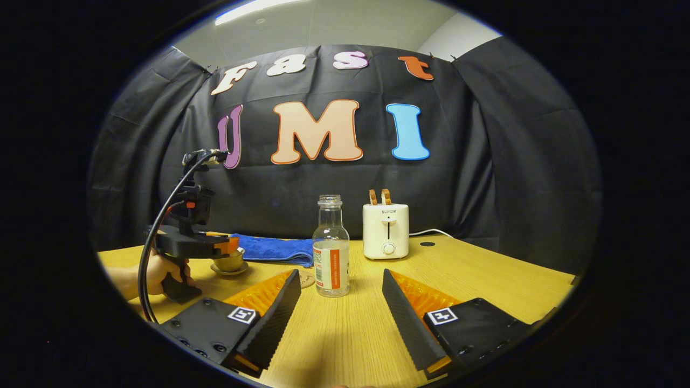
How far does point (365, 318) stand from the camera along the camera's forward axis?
0.18 meters

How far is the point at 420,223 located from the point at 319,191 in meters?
0.43

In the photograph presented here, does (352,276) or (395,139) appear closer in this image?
(352,276)

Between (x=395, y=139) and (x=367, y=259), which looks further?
(x=395, y=139)

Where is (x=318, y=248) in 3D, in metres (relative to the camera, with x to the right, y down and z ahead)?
(-0.041, 0.085, 0.245)

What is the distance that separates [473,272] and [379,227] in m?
0.27

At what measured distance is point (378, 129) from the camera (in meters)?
0.61

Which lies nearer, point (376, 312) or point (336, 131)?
point (376, 312)

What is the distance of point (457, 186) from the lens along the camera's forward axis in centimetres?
63.4

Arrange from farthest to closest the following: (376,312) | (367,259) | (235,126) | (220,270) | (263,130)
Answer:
(263,130) → (235,126) → (367,259) → (220,270) → (376,312)

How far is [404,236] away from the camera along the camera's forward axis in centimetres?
41.2

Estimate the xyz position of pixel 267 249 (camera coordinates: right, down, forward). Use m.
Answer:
(-0.217, 0.163, 0.422)

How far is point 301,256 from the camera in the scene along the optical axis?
39.6 centimetres

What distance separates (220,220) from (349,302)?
738 mm

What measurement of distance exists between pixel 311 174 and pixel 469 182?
2.200ft

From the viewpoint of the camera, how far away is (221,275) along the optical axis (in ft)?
0.90

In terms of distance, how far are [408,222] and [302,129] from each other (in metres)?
0.52

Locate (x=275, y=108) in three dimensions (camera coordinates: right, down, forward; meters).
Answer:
(-0.295, -0.427, 0.585)

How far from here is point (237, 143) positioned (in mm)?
548

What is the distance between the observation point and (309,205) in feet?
2.09

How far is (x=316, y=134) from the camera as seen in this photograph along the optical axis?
1.965 ft

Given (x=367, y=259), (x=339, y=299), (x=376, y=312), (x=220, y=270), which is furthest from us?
(x=367, y=259)

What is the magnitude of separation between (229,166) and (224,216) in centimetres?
26.8
